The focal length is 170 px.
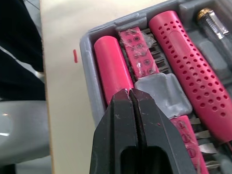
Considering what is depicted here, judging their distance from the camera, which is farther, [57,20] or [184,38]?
[57,20]

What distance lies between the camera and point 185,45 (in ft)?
0.374

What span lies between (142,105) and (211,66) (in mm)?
66

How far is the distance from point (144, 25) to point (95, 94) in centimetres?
6.8

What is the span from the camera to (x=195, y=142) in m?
0.092

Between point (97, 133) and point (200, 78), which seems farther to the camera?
point (200, 78)

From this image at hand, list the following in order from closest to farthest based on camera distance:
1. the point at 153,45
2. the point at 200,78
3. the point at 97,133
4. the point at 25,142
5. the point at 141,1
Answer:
the point at 97,133 < the point at 200,78 < the point at 153,45 < the point at 141,1 < the point at 25,142

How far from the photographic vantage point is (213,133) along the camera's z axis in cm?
9.6

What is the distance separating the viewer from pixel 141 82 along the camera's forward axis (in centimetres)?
10.9

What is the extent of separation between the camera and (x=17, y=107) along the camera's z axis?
0.261 m

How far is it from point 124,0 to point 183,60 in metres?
0.092

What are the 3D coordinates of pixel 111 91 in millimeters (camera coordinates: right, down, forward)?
(-3, 3, 111)

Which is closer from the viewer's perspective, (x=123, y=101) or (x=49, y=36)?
(x=123, y=101)

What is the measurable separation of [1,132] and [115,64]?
22.0cm

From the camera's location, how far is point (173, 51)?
0.117 meters

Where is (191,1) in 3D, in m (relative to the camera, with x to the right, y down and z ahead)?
(0.057, -0.064, 0.126)

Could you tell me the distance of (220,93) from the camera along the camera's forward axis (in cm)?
9.8

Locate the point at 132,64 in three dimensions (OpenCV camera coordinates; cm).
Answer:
(1.1, -1.6, 11.8)

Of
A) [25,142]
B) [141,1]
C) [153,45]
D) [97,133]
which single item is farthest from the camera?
[25,142]

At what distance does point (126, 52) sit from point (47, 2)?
0.129 meters

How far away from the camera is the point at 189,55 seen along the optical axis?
11.1cm

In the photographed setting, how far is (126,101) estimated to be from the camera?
8.0 centimetres

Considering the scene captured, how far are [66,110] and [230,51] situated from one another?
0.121m
